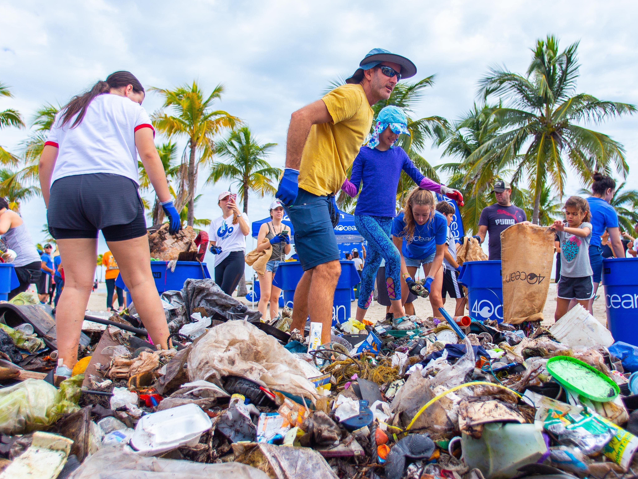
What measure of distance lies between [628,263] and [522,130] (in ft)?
59.6

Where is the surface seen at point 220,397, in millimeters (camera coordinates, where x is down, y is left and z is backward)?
(652, 400, -1830)

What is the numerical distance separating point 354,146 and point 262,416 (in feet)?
6.11

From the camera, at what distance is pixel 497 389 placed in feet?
5.78

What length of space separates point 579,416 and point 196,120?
855 inches

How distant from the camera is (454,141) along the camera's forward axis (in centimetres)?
2753

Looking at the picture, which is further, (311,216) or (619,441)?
(311,216)

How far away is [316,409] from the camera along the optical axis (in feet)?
5.96

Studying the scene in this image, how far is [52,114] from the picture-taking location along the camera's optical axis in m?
21.4

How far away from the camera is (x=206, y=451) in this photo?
1522 mm

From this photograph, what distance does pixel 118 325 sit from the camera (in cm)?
329

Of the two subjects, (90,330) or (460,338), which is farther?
(90,330)

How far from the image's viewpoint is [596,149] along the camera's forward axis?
18049 mm

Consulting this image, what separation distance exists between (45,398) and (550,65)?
23.3 metres

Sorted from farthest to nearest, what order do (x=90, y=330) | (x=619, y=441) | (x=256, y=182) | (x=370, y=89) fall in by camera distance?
1. (x=256, y=182)
2. (x=90, y=330)
3. (x=370, y=89)
4. (x=619, y=441)

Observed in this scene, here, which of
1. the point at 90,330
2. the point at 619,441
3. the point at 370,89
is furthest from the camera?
the point at 90,330

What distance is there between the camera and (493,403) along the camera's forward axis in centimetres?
145

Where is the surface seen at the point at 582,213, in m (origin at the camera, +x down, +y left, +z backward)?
(-0.27, -2.69, -4.22)

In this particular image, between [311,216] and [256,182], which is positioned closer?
[311,216]

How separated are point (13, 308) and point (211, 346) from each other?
2301 millimetres

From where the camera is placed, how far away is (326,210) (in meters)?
2.78

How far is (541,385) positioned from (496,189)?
15.7ft

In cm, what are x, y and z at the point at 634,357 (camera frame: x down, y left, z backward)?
(71, -190, -248)
